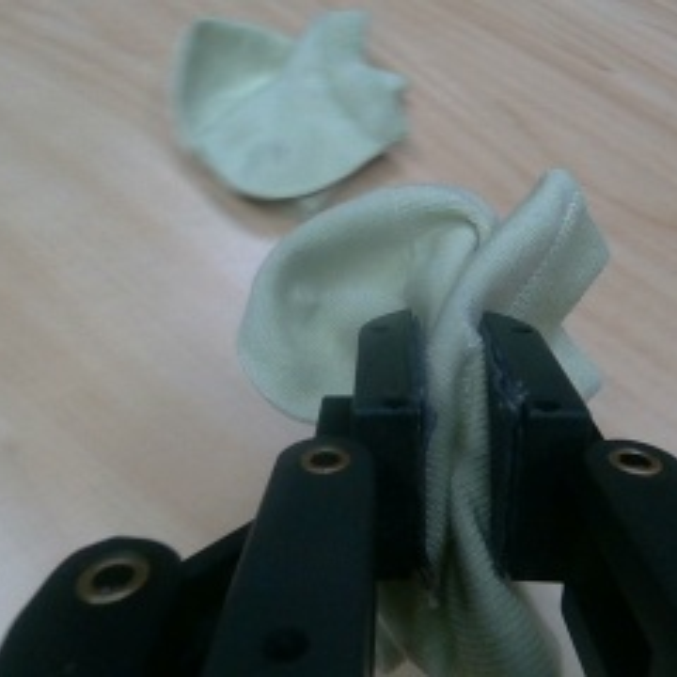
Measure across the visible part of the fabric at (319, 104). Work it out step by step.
Physical size: about 8.3 cm
Endpoints: (176, 114), (399, 99)
Size in the image = sqrt((399 - 176)^2 + (114 - 99)^2) = 224 px
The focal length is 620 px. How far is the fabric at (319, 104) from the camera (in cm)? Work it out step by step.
Distance = focal length * physical size / size in the image = 620 * 8.3 / 224 = 23.0 cm
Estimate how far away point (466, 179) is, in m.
0.241
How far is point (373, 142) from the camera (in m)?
0.225
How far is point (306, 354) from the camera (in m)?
0.099
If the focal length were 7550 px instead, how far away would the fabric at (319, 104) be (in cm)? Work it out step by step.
Distance = focal length * physical size / size in the image = 7550 * 8.3 / 224 = 279.8 cm
